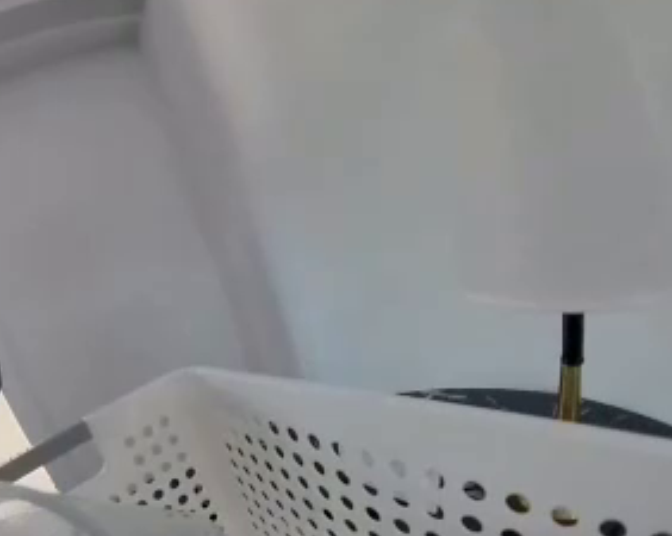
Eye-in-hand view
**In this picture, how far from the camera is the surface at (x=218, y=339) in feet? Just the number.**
4.9

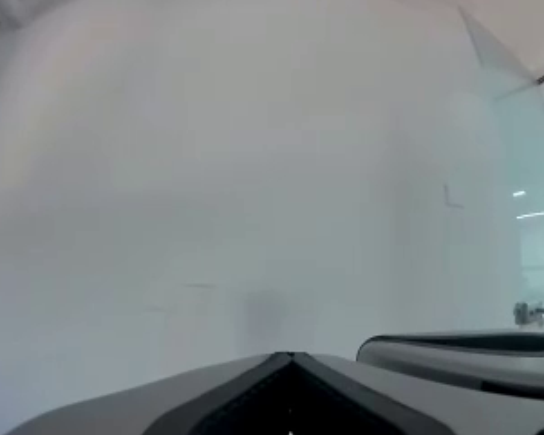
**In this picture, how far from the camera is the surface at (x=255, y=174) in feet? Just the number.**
2.7

